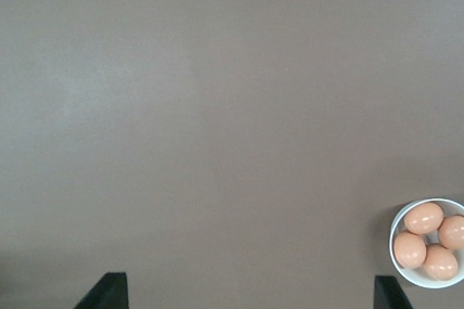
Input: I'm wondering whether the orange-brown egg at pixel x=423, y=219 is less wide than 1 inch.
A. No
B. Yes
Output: A. No
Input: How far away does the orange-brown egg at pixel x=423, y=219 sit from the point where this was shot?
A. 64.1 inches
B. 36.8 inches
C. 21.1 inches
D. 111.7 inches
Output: C. 21.1 inches
